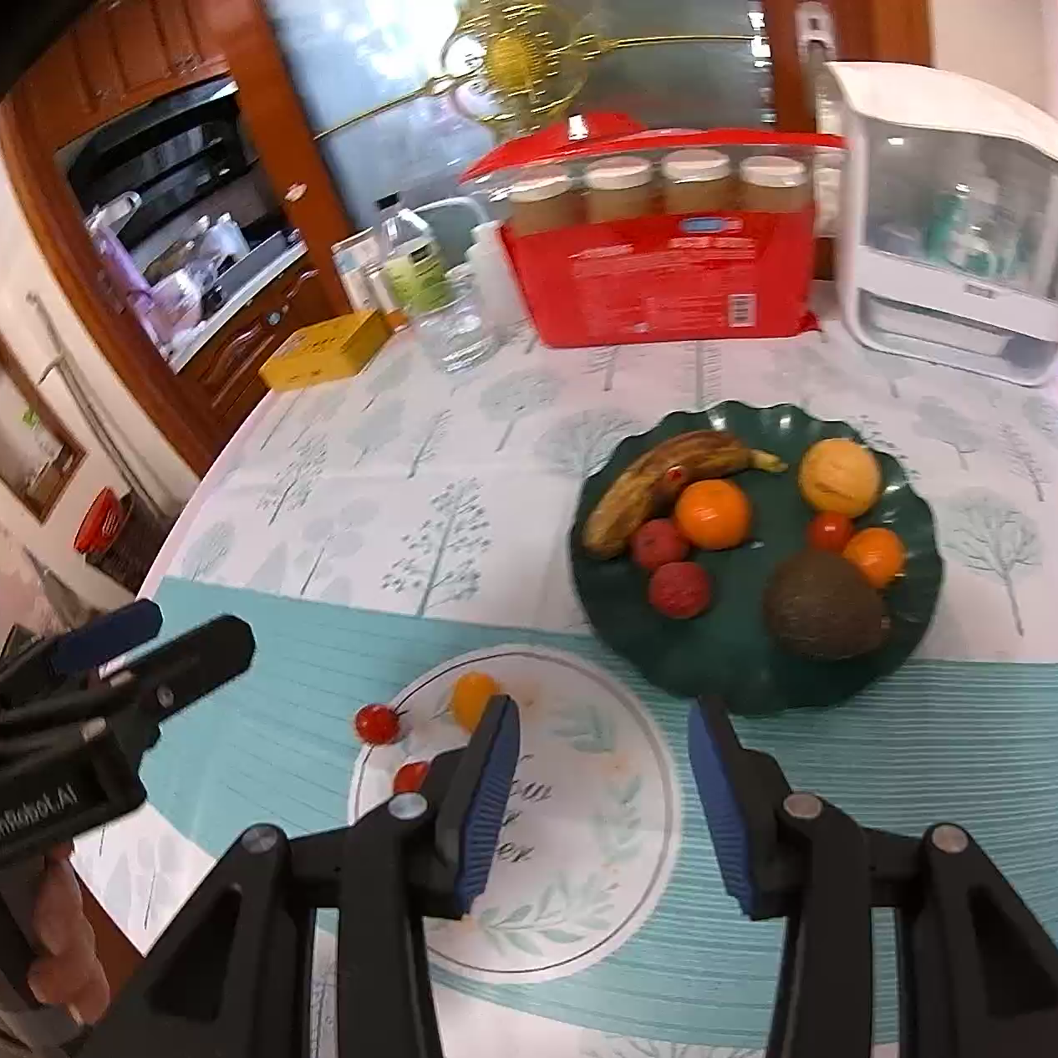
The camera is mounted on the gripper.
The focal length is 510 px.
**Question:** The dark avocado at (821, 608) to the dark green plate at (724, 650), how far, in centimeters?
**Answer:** Roughly 6.9 centimeters.

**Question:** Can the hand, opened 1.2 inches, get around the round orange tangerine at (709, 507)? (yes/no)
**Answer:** No

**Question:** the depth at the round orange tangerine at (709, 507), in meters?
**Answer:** Maybe 0.301 meters.

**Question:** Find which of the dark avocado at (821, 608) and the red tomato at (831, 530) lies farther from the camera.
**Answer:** That's the red tomato.

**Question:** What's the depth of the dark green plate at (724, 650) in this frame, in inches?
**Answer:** Close to 11.3 inches.

